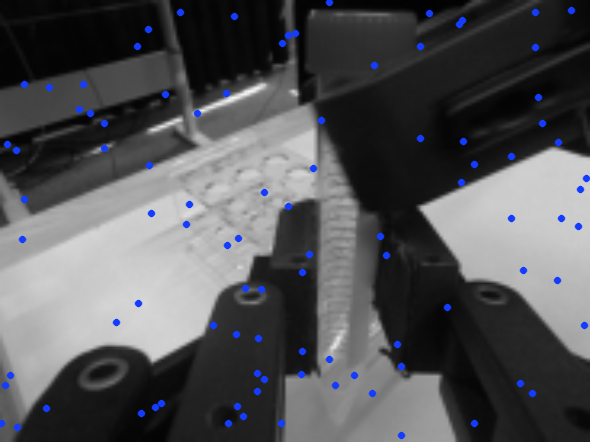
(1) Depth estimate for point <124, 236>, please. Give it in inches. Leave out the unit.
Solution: 13.3
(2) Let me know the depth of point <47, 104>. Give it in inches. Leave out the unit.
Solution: 57.1
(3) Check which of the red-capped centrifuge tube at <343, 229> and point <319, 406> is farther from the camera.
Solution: point <319, 406>
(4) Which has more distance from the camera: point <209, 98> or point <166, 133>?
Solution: point <209, 98>
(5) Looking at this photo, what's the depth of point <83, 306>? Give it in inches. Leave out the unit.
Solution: 11.0
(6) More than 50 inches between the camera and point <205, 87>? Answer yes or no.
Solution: yes
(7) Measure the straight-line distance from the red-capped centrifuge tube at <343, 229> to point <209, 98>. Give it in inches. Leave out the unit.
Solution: 90.9
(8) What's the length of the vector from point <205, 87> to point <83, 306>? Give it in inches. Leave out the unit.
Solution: 85.7
